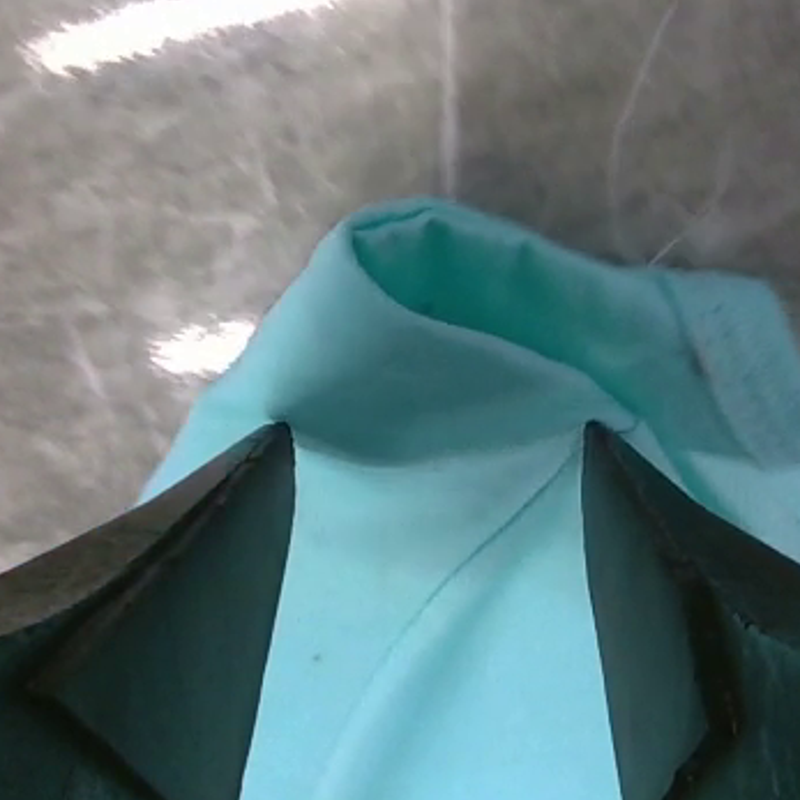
The teal cloth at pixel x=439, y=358 sits 0.015 meters from the gripper's fingertips.
